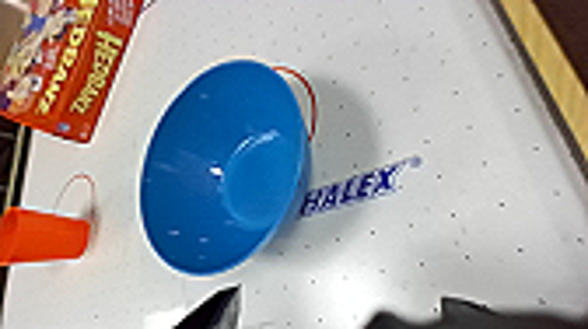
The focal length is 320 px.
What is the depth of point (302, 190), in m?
0.204
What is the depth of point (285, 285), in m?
0.239
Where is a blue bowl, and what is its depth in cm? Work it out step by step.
Pixel: (222, 180)
Edge pixels: (167, 113), (279, 224)
Apparent size = √((279 − 167)² + (224 − 113)²) = 158 px
Actual size ≈ 14.0 cm
Depth = focal length × actual size / apparent size = 320 × 14.0 / 158 = 28.4 cm
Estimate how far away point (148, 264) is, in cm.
33.6
